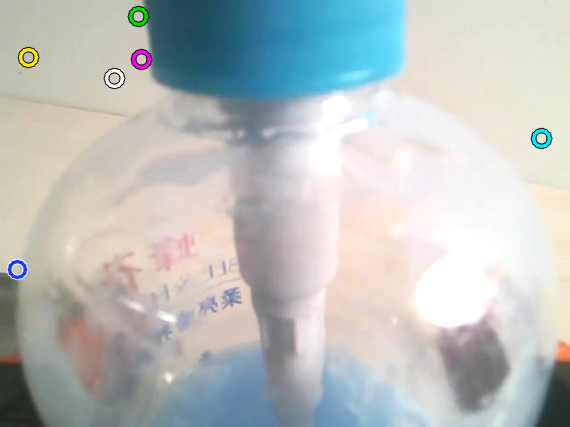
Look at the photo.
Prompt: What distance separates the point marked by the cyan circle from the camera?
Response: approx. 15.5 inches

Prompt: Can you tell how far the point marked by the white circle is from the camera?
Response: approx. 18.5 inches

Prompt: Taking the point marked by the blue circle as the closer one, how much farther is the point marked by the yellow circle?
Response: approx. 6.9 inches

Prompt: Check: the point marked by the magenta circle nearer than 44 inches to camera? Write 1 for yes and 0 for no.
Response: 1

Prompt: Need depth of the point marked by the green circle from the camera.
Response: approx. 16.8 inches

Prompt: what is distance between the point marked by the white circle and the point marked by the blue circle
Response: approx. 9.5 inches

